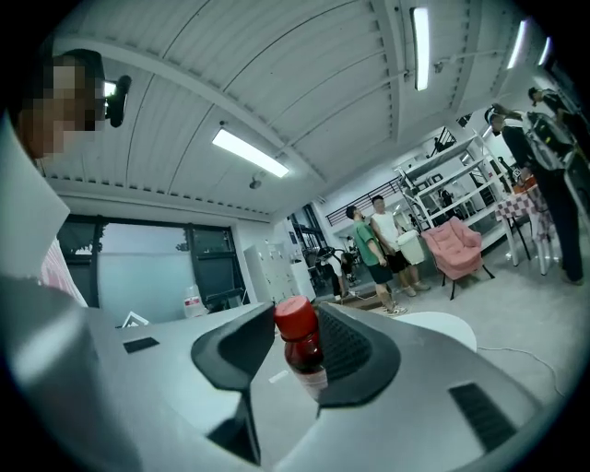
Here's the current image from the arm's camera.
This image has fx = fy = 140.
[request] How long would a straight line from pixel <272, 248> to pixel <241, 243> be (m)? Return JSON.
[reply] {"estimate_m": 0.72}
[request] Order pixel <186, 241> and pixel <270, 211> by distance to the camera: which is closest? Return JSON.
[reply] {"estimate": "pixel <186, 241>"}
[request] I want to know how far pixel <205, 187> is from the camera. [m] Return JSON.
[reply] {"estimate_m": 2.24}
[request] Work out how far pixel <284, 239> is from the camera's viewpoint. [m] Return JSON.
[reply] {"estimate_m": 4.47}
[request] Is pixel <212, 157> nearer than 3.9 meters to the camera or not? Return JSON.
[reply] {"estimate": true}
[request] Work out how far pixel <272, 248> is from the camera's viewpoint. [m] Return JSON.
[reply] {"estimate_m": 3.15}
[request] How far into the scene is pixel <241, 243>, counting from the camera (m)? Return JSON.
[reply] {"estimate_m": 3.11}
